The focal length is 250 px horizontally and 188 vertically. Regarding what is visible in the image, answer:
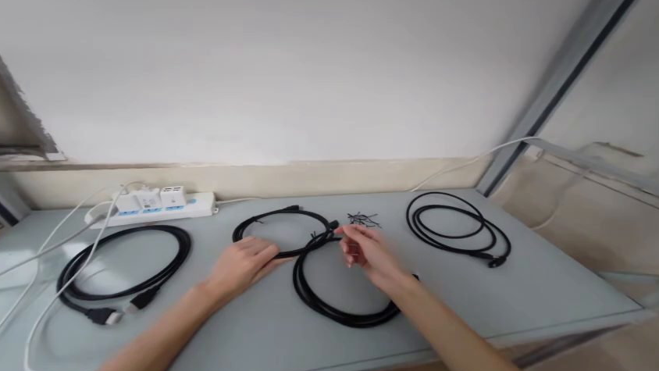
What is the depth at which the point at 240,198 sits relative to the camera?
63.5cm

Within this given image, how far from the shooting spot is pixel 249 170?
22.60 inches

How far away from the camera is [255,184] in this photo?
0.612 meters

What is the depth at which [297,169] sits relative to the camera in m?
0.601

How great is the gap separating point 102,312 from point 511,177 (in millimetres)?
1002

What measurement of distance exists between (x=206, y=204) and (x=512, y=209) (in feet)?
2.953

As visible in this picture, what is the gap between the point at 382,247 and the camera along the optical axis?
0.414 metres

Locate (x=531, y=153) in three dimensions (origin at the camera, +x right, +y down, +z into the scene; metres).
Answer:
(0.570, -0.126, 0.731)

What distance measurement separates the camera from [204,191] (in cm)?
59.2

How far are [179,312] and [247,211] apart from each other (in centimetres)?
26.2

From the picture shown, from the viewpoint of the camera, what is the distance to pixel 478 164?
696 mm

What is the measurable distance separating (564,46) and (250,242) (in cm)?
77.9

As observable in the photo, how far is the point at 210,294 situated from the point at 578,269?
0.655 meters

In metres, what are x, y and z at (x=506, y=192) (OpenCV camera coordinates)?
(0.549, 0.020, 0.834)

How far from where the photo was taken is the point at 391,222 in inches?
23.44

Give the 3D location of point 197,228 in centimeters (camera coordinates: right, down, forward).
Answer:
(-27.6, 11.3, 52.9)

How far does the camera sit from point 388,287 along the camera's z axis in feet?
1.309
